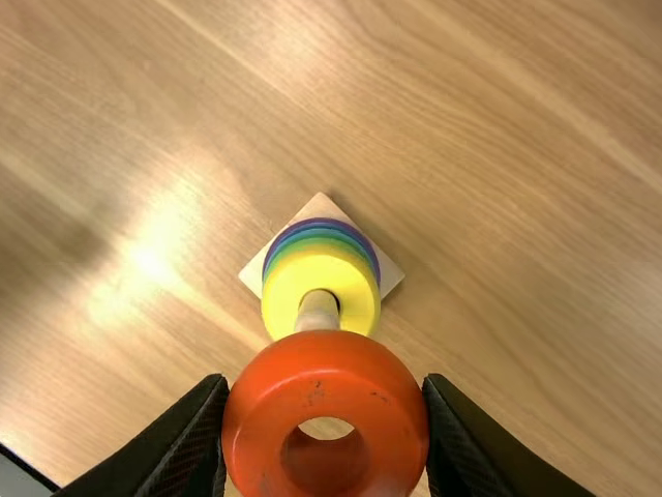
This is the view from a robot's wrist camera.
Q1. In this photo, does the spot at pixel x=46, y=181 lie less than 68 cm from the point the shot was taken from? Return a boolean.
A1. true

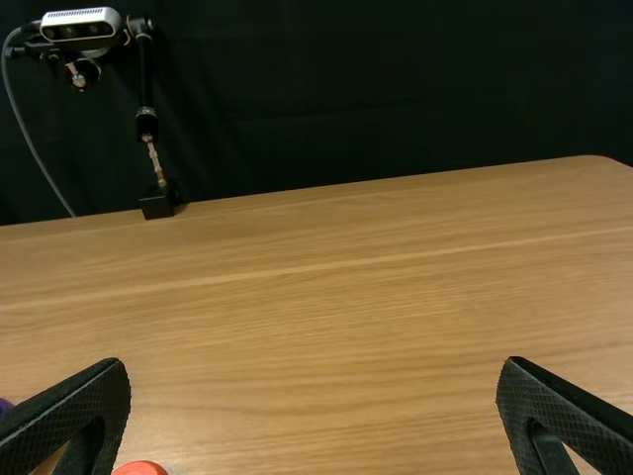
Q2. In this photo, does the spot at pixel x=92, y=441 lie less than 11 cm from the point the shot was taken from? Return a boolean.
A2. true

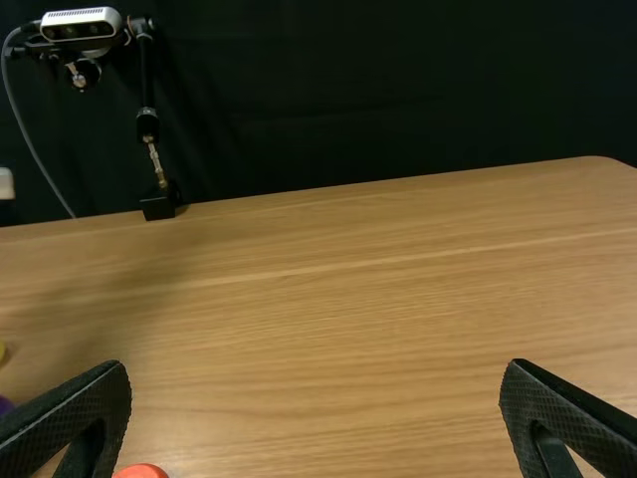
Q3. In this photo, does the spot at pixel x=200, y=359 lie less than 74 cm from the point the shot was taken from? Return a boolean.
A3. true

